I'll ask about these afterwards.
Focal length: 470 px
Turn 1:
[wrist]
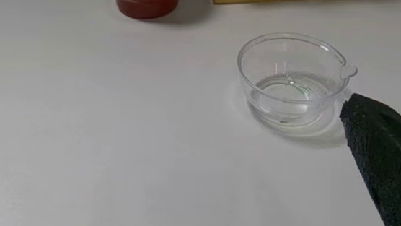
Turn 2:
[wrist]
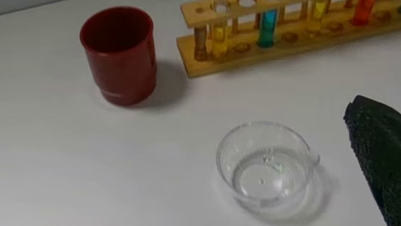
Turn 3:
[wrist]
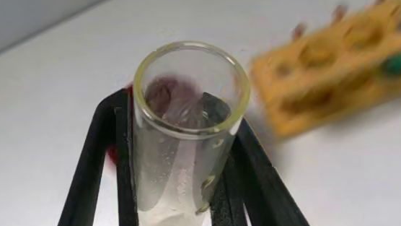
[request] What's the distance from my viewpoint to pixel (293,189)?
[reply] From the lens, pixel (293,189) is about 383 millimeters away.
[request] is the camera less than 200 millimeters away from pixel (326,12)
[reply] no
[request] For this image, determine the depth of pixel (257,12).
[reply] Pixel (257,12) has a depth from the camera of 450 millimeters.
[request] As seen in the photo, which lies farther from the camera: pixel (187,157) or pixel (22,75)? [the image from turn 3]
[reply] When pixel (187,157) and pixel (22,75) are compared by camera distance, the farther is pixel (22,75).
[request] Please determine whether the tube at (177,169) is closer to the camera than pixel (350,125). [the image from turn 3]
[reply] yes
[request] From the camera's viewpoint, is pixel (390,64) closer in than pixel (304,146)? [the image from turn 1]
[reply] no
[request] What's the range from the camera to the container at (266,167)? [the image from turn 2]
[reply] The estimated depth of the container at (266,167) from the camera is 484 millimeters.
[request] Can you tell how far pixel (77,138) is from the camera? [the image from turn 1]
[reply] Pixel (77,138) sits 376 millimeters from the camera.
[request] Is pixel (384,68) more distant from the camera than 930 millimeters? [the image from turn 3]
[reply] no
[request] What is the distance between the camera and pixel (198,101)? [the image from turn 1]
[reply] The distance from the camera to pixel (198,101) comes out to 415 millimeters.
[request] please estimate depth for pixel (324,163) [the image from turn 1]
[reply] Looking through the camera, pixel (324,163) is about 375 millimeters away.
